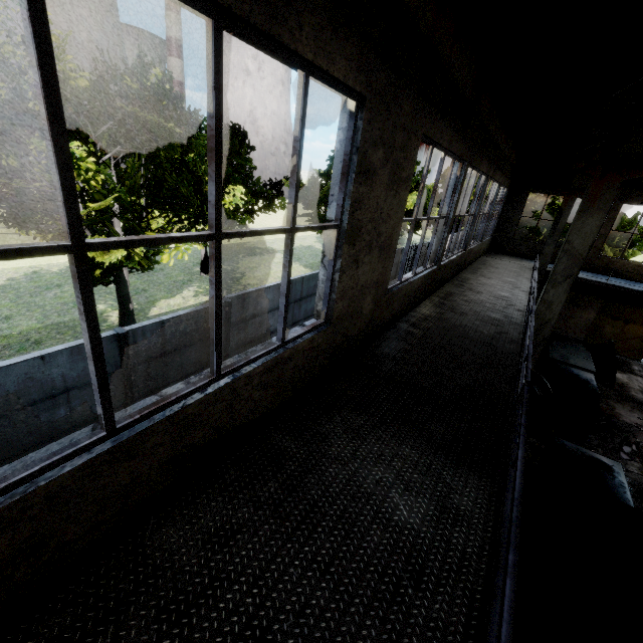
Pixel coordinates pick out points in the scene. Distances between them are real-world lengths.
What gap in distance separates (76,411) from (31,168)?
7.22 m

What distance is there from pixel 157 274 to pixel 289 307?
13508 mm

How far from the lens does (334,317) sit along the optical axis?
442 centimetres

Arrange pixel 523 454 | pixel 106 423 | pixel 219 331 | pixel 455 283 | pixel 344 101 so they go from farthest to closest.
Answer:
pixel 455 283, pixel 344 101, pixel 523 454, pixel 219 331, pixel 106 423

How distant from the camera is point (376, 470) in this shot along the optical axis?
3.41 meters

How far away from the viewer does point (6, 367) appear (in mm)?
5305

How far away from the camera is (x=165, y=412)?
2.52m

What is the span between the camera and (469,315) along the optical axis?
27.2ft

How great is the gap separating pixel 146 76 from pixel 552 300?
13798 mm

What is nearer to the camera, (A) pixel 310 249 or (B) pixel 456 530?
(B) pixel 456 530

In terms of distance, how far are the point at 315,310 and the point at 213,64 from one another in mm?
2944

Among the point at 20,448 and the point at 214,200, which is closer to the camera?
the point at 214,200

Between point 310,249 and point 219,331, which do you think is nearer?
point 219,331

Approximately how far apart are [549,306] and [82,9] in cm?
7641

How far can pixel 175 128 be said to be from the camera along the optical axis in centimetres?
1118

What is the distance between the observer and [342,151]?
12.0 feet

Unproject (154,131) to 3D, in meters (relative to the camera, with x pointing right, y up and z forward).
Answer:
(-5.50, 6.26, 10.57)

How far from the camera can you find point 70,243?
1658 millimetres

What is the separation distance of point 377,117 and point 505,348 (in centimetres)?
533

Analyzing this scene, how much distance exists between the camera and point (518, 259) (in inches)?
711

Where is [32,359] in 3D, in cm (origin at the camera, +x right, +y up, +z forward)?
(-501, -65, 557)

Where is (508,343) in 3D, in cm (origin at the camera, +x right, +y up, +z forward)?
(409, -47, 702)

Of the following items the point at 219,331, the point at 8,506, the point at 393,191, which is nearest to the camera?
the point at 8,506
